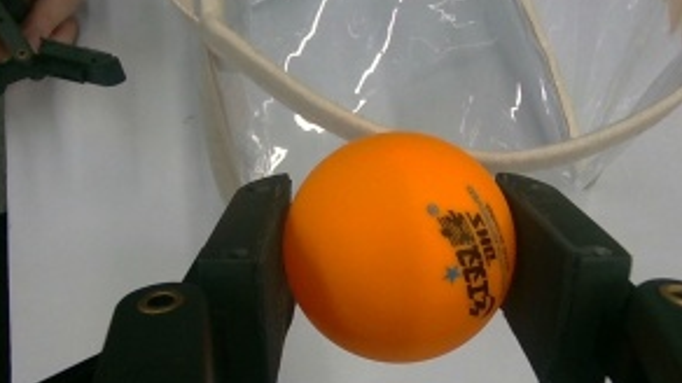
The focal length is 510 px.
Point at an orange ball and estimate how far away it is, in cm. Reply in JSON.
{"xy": [400, 234], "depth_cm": 8.5}
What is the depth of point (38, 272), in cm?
33.2
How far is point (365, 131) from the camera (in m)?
0.120
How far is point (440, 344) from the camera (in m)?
0.090
